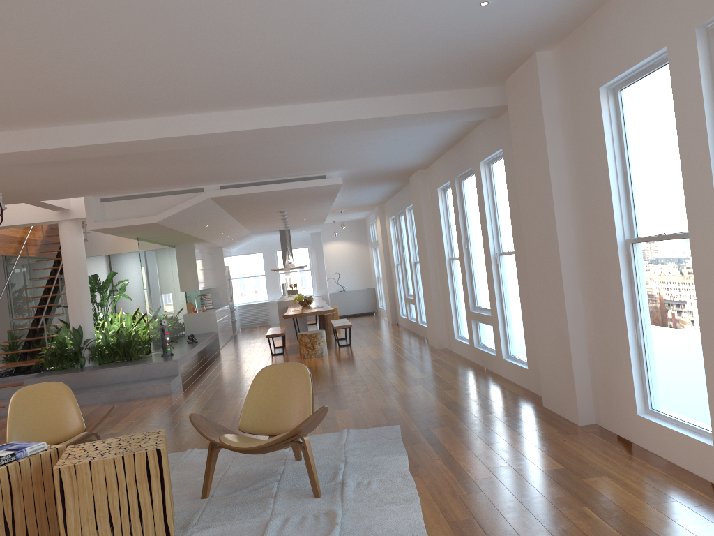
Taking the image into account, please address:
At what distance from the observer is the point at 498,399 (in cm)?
571

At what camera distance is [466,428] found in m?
4.88

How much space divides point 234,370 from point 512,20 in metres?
7.14

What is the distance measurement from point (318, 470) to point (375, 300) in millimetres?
13257

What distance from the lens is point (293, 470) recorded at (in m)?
4.32

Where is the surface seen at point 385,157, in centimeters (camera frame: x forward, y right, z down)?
(783, 36, -140)

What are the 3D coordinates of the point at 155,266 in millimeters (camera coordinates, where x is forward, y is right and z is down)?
(10991, -3588, -19)

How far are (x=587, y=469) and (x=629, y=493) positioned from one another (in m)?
0.42

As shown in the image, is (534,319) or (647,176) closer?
(647,176)

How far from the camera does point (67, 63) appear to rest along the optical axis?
3.75 meters

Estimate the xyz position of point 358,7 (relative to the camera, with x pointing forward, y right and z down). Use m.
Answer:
(3.44, 0.01, -1.45)

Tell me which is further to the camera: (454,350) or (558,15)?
(454,350)

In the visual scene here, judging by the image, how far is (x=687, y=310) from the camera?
3470 mm

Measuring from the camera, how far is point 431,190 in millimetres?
9051

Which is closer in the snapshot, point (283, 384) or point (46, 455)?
point (46, 455)

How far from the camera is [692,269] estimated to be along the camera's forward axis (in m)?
3.39

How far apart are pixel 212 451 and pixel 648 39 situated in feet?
11.7

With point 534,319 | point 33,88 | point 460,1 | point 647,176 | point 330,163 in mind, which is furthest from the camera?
point 330,163

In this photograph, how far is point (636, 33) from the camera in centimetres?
351

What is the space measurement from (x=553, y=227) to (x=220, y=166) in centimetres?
403

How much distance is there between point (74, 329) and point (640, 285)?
782cm

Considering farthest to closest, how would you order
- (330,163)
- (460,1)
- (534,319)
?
(330,163)
(534,319)
(460,1)

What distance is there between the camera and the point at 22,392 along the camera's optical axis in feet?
16.0
